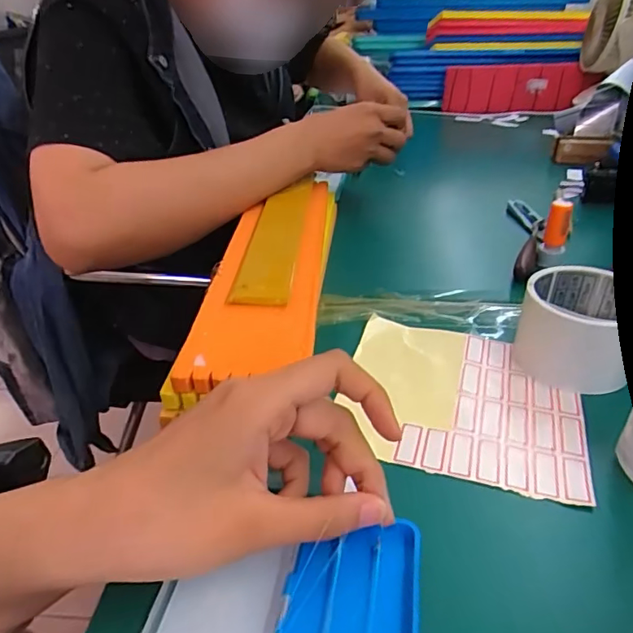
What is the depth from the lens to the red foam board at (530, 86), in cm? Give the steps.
Opposite edges: (444, 83), (601, 78)
True size parallel to the image plane ≈ 29.3 cm
Size in pixels = sqrt((601 - 444)^2 + (83 - 78)^2) = 157 px
Focal length ≈ 520 px
Distance = focal length * true size / size in pixels = 520 * 29.3 / 157 = 97.0 cm
